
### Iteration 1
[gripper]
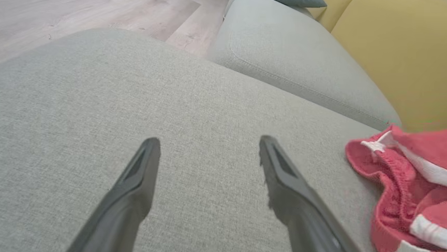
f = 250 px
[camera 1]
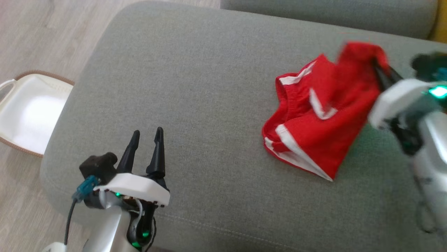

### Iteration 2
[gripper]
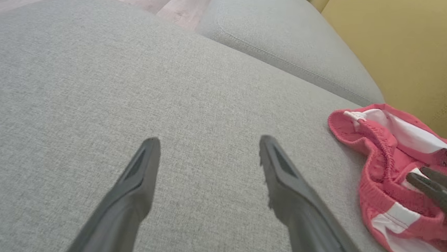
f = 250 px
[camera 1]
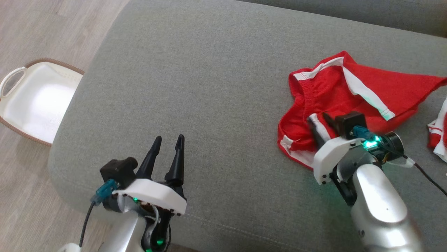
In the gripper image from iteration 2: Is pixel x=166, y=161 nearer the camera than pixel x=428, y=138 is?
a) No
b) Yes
b

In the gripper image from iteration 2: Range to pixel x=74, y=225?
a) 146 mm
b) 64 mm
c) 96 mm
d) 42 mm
a

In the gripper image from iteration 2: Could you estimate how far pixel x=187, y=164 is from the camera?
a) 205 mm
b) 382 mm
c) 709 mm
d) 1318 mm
a

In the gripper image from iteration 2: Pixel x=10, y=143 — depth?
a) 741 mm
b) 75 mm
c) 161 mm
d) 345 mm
c

